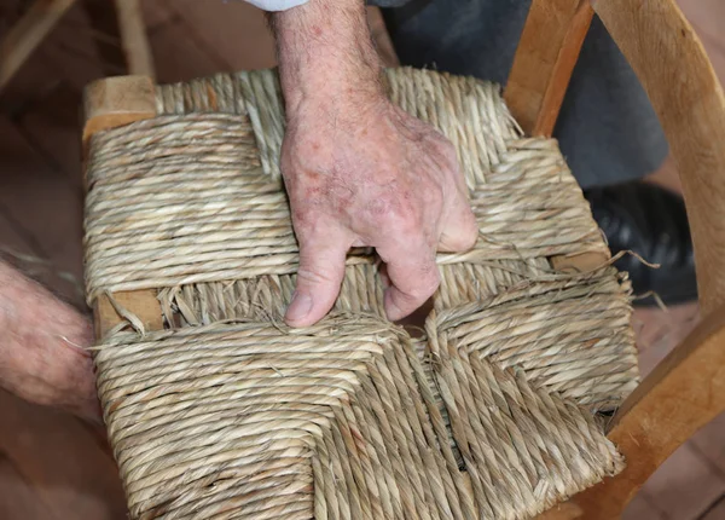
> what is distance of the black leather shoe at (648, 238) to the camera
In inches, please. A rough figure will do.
46 inches
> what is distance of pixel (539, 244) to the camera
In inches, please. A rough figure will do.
32 inches
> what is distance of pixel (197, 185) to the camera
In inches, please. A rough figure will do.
32 inches
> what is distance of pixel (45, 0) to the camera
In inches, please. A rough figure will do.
44 inches
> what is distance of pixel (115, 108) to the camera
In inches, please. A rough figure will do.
33 inches
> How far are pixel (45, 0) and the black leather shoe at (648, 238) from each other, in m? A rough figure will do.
0.56 meters
